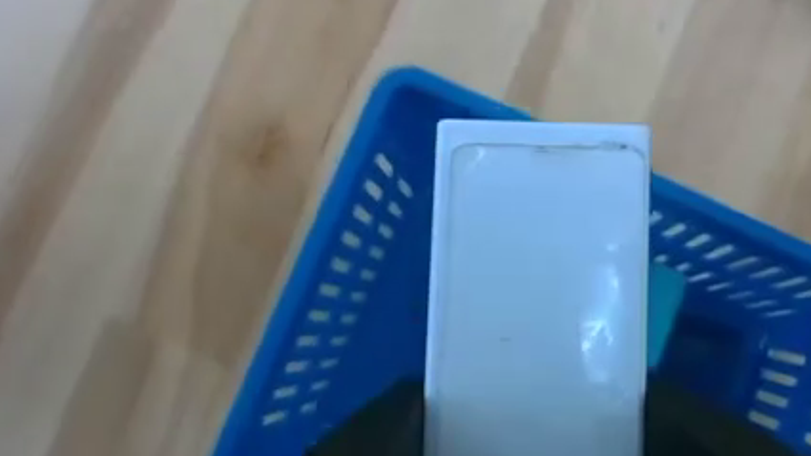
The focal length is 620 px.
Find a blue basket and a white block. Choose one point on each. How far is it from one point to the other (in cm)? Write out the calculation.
Blue basket: pixel (806, 342), depth ≈ 19.0 cm
White block: pixel (542, 184), depth ≈ 9.7 cm
Difference in the image plane ≈ 9.7 cm
Depth difference = 19.0 - 9.7 = 9.3 cm
Straight-line distance = sqrt(difference in the image plane^2 + depth difference^2) = sqrt(9.7^2 + 9.3^2) = 13.4 cm
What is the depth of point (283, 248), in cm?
19.8
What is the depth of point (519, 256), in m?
0.096
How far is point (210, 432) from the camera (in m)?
0.195
